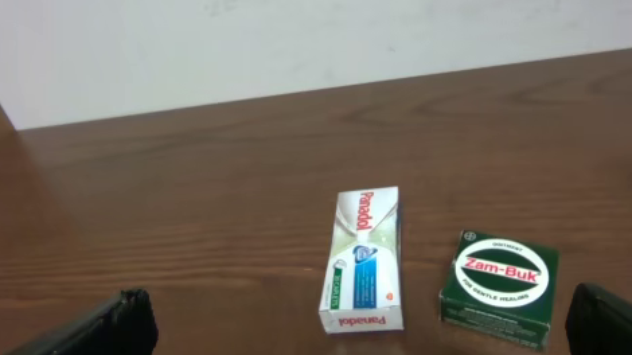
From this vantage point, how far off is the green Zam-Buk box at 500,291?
25.6 cm
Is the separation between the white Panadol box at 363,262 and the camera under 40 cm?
Yep
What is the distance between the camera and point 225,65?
60.6 cm
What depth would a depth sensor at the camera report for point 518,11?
52.9 cm
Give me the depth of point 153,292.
34.9 cm
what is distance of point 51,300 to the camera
36.5 cm
